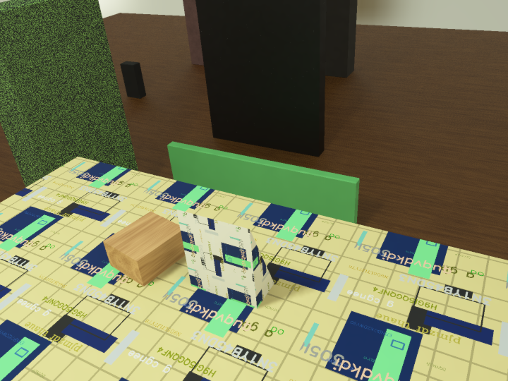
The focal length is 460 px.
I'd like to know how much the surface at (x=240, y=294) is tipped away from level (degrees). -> 90
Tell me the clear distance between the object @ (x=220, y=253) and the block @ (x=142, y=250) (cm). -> 3.4
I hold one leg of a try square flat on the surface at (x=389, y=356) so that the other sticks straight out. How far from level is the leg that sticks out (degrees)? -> 90
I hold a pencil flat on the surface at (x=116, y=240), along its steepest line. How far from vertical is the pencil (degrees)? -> 90
